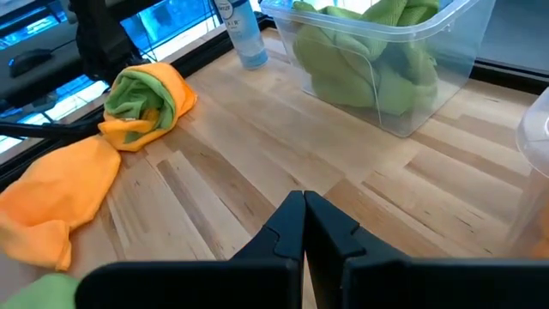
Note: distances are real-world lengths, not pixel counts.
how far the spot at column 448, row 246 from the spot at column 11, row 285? 526 millimetres
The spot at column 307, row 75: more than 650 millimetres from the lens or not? no
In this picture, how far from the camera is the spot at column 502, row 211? 258 millimetres
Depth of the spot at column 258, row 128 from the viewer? 443 millimetres
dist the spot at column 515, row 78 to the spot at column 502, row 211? 196 millimetres
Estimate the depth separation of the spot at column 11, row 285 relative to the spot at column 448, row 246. 112 millimetres
